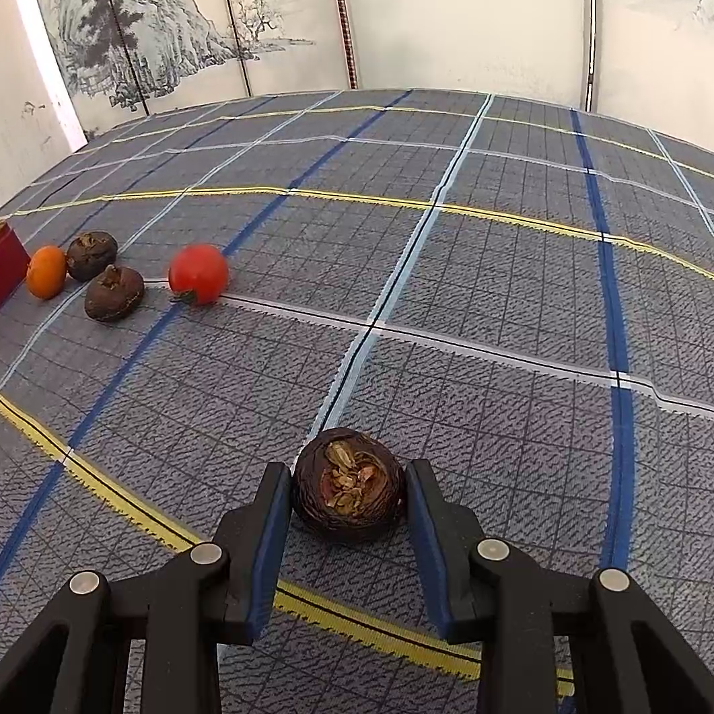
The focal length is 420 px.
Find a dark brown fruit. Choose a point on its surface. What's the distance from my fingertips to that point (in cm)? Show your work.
Where the fingertips would meet: pixel (350, 483), depth ≈ 12.9 cm
Dark brown fruit: pixel (350, 484), depth ≈ 10.3 cm
Forward = object depth − fingertip depth = 10.3 − 12.9 = -2.6 cm
Right of the fingertips ≈ 0.0 cm
Down from the fingertips ≈ -0.7 cm
Straight-line distance = √(forward² + right² + down²) = √((-2.6)² + 0.0² + (-0.7)²) = 2.7 cm
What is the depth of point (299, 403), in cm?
15.4
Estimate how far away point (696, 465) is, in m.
0.109
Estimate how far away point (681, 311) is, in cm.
15.7
